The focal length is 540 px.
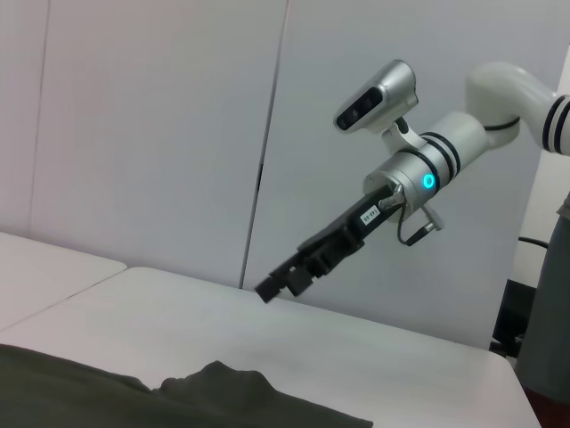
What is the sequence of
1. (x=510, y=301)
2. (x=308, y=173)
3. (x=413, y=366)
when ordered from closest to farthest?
1. (x=413, y=366)
2. (x=308, y=173)
3. (x=510, y=301)

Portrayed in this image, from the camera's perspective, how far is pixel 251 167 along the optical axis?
83.7 cm

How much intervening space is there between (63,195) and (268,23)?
0.435m

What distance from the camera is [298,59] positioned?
79.9 centimetres

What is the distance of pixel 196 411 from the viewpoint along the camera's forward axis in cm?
48.2

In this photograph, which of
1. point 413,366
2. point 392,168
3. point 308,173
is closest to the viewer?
point 392,168

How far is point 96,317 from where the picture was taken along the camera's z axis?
0.665 m

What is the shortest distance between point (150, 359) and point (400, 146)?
13.76 inches

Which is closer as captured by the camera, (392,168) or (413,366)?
(392,168)

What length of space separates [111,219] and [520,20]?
675 millimetres

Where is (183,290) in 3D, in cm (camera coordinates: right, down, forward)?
(-14.3, 10.9, 81.0)

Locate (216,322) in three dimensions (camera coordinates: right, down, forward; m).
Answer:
(-0.082, 0.138, 0.715)

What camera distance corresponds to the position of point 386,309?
32.74 inches

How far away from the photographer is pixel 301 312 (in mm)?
809

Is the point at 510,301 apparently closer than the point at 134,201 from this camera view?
No

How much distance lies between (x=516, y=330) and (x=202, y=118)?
4.851 ft

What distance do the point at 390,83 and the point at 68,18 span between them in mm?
577

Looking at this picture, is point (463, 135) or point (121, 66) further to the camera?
point (121, 66)

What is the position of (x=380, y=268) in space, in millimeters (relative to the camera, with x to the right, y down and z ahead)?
(155, 78, 825)

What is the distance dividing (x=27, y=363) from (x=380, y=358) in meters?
0.409

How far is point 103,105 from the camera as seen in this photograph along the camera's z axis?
86.8cm

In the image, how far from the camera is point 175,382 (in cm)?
53.7

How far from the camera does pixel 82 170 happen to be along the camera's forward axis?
2.926ft
